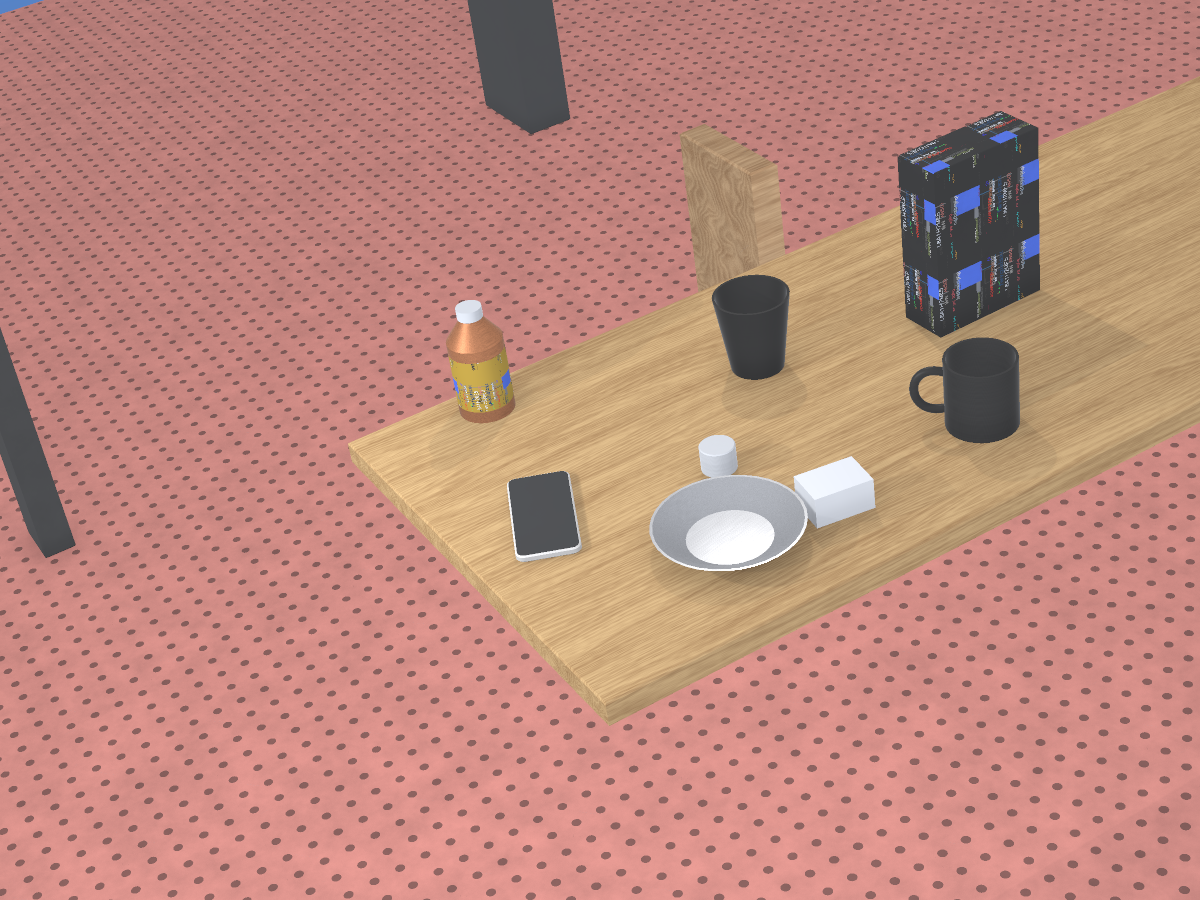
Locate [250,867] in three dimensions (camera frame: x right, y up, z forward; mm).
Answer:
(-536, -641, 3141)

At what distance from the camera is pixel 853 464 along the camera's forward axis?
2143mm

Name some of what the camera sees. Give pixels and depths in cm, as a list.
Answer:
- block [835, 491]: 210.8 cm
- mug [976, 390]: 216.9 cm

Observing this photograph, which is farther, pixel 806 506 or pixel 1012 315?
pixel 1012 315

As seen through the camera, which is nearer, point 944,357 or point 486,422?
point 944,357

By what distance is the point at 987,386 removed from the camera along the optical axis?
2.165 m

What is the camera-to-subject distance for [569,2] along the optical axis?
228.12 inches

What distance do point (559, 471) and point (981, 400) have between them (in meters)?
0.463

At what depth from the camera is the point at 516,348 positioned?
4291 millimetres

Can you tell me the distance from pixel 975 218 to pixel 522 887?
1.272 m

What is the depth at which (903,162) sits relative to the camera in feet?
7.572

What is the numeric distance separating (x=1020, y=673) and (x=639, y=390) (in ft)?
3.840

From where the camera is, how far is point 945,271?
234.4cm

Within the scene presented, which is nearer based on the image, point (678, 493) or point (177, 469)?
point (678, 493)

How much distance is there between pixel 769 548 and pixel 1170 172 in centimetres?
90.6

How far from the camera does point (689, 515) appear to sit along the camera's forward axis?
7.068ft

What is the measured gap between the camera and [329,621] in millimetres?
3615

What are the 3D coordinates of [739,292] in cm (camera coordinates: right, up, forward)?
(16.2, 18.3, 237.9)
